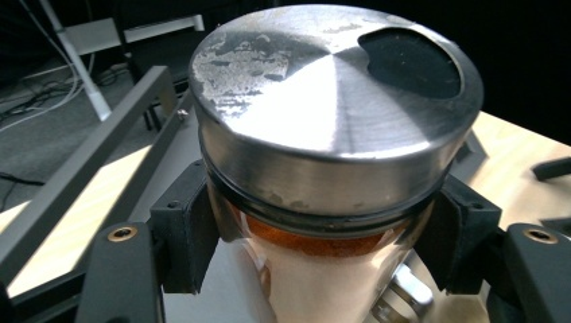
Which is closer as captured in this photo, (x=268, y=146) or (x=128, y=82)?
(x=268, y=146)

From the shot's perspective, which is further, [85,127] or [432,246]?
[85,127]

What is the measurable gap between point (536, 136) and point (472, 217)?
440mm

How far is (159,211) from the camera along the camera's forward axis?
0.07 metres

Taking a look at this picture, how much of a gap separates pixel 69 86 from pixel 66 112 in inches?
11.93

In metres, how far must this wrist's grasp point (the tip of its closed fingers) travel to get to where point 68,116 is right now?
2.09

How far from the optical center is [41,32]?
1.84 m

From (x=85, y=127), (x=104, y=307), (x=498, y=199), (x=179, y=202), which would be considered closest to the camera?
(x=104, y=307)

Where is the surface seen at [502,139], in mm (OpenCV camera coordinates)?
(294, -31, 392)

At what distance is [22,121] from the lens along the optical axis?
169.1cm

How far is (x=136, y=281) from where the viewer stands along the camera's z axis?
0.179 ft

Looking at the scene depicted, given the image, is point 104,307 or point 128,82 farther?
point 128,82

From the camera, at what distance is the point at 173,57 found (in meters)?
1.25

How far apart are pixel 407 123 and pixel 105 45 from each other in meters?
2.35

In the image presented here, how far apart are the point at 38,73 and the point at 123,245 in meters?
2.53

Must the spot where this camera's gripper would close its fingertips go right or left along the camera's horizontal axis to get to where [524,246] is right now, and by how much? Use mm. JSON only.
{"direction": "right", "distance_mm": 42}

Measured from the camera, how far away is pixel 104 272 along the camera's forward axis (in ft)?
0.19

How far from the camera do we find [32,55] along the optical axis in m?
1.86

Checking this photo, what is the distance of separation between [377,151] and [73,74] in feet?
8.42

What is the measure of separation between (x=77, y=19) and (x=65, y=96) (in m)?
0.50

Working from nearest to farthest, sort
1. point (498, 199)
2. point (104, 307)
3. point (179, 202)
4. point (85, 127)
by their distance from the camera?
1. point (104, 307)
2. point (179, 202)
3. point (498, 199)
4. point (85, 127)

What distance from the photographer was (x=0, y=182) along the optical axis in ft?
4.42

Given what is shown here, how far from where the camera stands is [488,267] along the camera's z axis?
0.236 feet

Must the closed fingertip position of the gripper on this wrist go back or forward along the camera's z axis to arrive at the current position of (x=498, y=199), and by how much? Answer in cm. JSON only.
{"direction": "forward", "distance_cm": 20.1}

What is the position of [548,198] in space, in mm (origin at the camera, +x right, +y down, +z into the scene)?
(284, 40, 313)

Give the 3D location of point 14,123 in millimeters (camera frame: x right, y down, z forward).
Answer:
(-1579, -225, 1687)

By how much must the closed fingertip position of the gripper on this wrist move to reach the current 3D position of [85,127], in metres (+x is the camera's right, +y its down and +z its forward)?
(-1.144, -0.204, 1.531)
